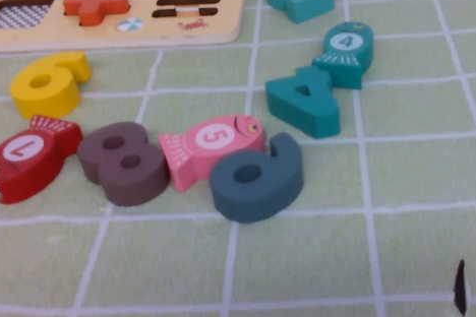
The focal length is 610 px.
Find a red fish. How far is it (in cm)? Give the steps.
Pixel: (24, 165)
Edge pixels: (14, 136), (51, 181)
Size in pixels = √((51 − 14)² + (181 − 136)²) = 58 px
True size ≈ 2.4 cm
Depth = focal length × true size / size in pixels = 610 × 2.4 / 58 = 25.2 cm
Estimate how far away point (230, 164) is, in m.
0.225
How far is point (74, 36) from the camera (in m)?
0.320
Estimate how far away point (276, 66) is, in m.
0.297
